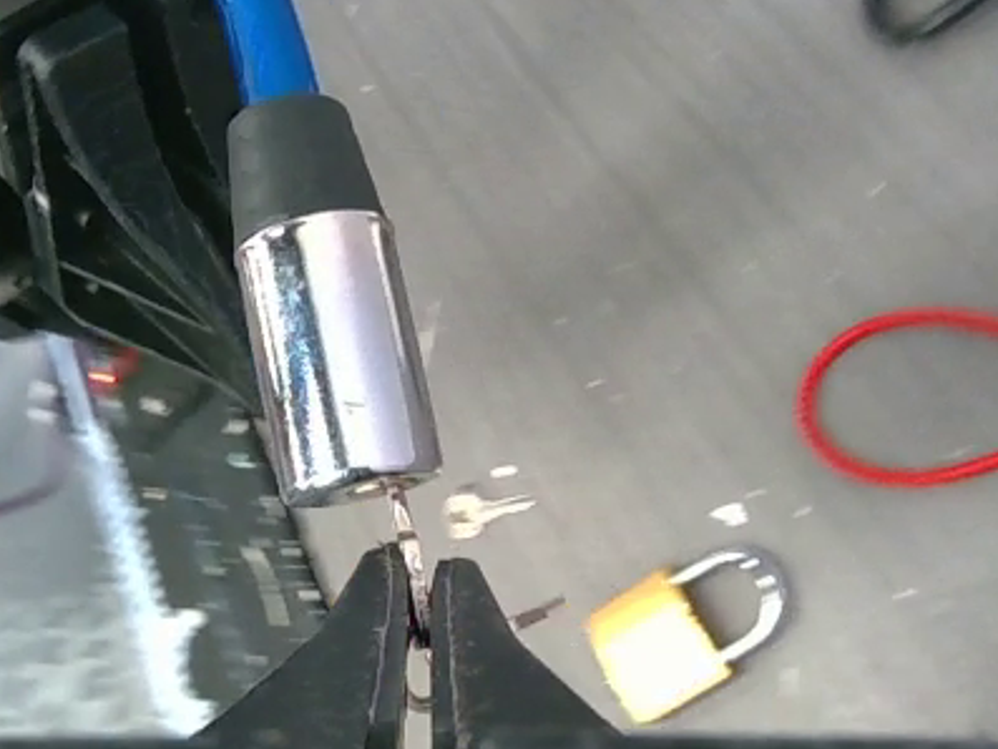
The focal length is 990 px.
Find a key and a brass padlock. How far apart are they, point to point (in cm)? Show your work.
Key: at (468, 511), depth ≈ 45.2 cm
Brass padlock: at (659, 659), depth ≈ 36.6 cm
Gap across the image ≈ 8.5 cm
Depth gap = 45.2 - 36.6 = 8.6 cm
Straight-line distance = √(gap across the image² + depth gap²) = √(8.5² + 8.6²) = 12.1 cm
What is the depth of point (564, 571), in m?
0.416
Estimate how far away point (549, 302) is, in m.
0.441
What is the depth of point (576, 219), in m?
0.439
